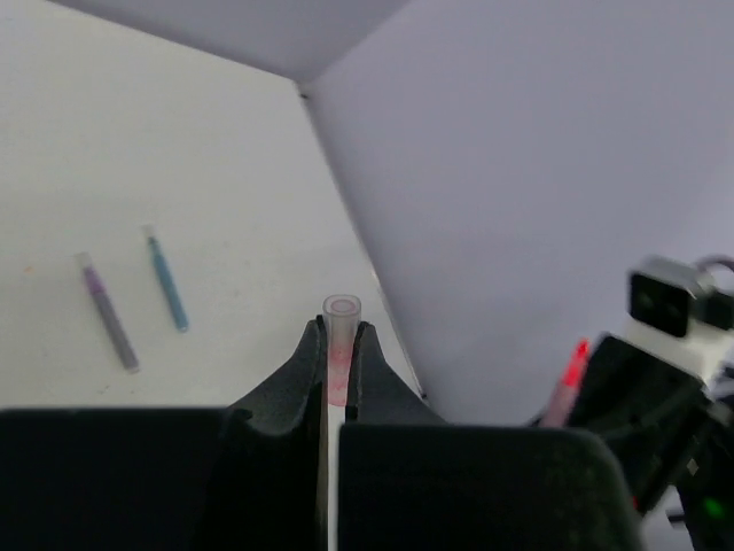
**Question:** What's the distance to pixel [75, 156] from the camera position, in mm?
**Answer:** 444

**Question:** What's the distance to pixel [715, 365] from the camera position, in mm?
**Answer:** 274

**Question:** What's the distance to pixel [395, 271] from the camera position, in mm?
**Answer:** 851

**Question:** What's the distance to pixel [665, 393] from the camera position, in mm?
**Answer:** 255

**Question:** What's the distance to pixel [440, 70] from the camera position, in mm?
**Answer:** 748

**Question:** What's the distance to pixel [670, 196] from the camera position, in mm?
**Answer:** 610

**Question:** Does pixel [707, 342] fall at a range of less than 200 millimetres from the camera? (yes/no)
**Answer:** no

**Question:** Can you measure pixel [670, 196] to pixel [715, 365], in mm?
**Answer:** 427

